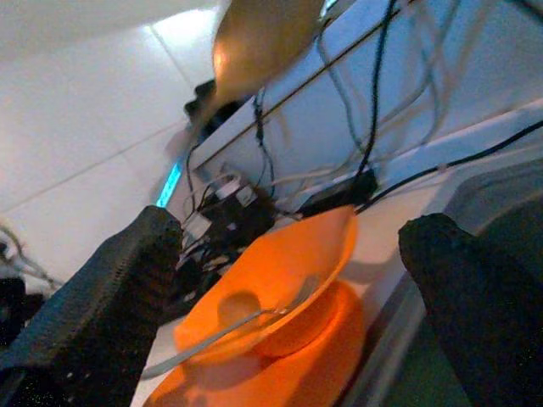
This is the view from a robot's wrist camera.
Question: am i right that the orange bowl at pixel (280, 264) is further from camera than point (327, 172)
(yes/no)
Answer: No

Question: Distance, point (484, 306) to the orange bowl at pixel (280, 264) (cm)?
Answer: They're about 31 centimetres apart.

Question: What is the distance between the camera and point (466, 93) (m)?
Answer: Approximately 0.37 metres.

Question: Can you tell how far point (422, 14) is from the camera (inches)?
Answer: The depth is 14 inches.

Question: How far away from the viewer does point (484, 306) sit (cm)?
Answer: 7 centimetres or so.

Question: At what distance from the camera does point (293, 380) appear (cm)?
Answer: Approximately 25 centimetres.

